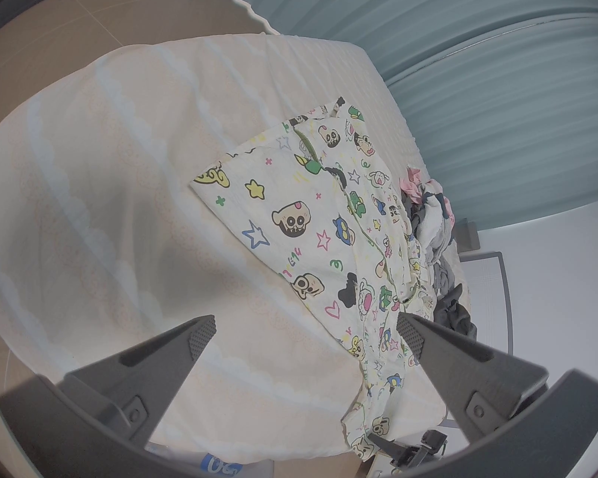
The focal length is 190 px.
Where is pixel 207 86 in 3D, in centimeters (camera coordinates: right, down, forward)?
(-10.4, -16.7, 16.5)

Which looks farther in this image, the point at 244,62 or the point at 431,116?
the point at 431,116

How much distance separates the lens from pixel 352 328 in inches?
9.77

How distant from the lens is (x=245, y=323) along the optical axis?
154 mm

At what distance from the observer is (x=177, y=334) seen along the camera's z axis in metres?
0.065

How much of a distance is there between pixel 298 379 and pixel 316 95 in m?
0.446

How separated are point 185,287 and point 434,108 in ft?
5.148

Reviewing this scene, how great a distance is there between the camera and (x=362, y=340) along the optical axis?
10.31 inches

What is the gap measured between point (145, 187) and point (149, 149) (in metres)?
0.034

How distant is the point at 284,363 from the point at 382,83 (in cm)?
128.5

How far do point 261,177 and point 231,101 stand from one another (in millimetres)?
105

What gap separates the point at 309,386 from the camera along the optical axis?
18.8 cm

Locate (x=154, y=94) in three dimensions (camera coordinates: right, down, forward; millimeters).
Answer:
(-137, -131, 124)

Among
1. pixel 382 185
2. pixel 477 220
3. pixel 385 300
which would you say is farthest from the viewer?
pixel 477 220

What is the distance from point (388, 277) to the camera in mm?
355

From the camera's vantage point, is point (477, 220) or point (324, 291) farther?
point (477, 220)

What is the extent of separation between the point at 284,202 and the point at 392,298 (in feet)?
1.001

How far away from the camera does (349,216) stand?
11.73 inches

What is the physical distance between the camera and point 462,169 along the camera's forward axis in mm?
1175

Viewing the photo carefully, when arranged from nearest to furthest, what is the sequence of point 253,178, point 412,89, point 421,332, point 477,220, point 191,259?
point 421,332, point 191,259, point 253,178, point 412,89, point 477,220

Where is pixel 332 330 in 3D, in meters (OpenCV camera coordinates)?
(0.038, 0.109, 0.217)

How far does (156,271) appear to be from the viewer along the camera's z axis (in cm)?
11.7

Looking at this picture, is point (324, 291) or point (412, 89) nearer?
point (324, 291)
